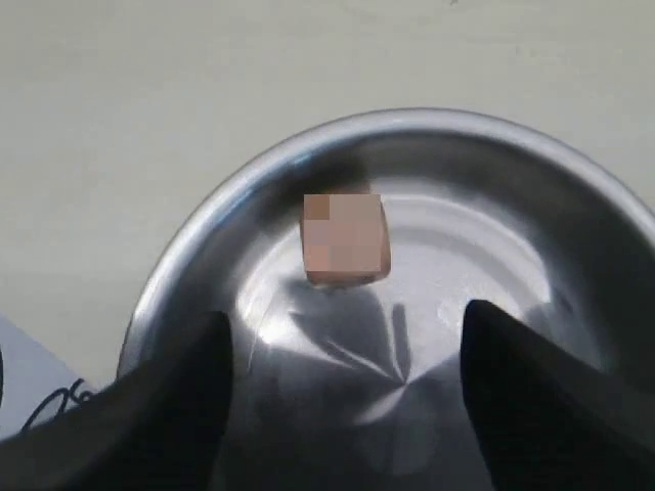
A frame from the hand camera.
Can you tell how far the spot at 262,419 is from the camera, in meters? -> 0.186
How far does the camera sit from the spot at 230,319, in meters? -> 0.186
Estimate the real-world distance between the die at 346,238 and the spot at 336,474. In meters, please. -> 0.087
Tell me how far into the scene the die at 346,238 sits, measured from the camera. In meters, please. -> 0.167
Distance of the spot at 570,236 from the lens, in meters? -> 0.175
how far between the spot at 262,419 and the spot at 570,236
In meters, please. -> 0.127
distance from camera to the spot at 413,332, in meters? -> 0.191
